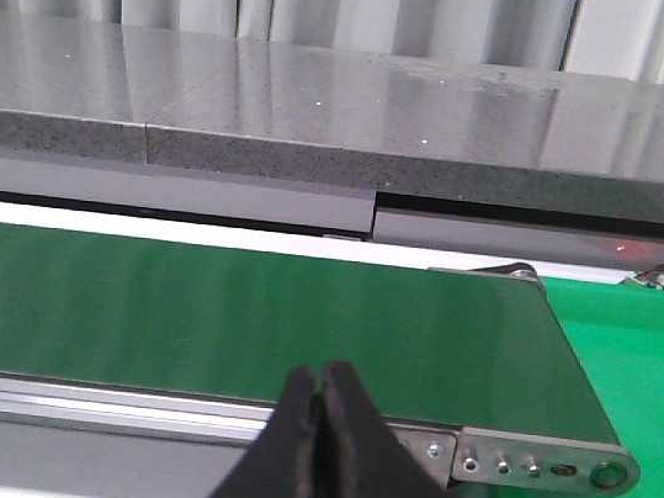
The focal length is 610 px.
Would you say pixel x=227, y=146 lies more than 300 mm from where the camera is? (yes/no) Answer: Yes
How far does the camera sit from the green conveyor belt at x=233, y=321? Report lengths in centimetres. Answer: 33.9 cm
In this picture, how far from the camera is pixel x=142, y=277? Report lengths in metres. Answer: 0.370 m
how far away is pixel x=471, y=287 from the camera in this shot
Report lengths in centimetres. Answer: 40.1 cm
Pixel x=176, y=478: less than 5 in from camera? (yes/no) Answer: No
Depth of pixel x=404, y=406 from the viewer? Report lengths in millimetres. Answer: 290 mm
